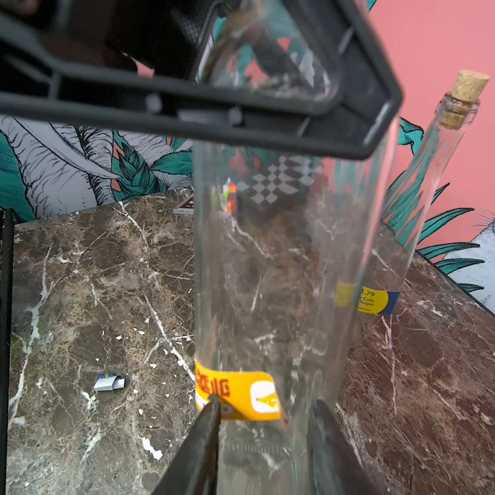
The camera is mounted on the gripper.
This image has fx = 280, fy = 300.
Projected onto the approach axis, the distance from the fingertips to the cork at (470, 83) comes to 7.0 inches.
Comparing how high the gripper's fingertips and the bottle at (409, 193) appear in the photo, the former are lower.
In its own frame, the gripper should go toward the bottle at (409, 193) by 5.6 inches right and 0.7 inches up.
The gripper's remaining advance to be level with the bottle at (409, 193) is 8.1 inches.
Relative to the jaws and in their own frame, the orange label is 0.2 inches left, 0.4 inches up and 0.0 inches back.
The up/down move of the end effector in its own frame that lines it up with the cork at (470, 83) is 4.0 inches up.
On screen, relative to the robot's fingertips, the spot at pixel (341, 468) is lower.
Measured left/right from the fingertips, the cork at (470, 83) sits 6.0 inches right.
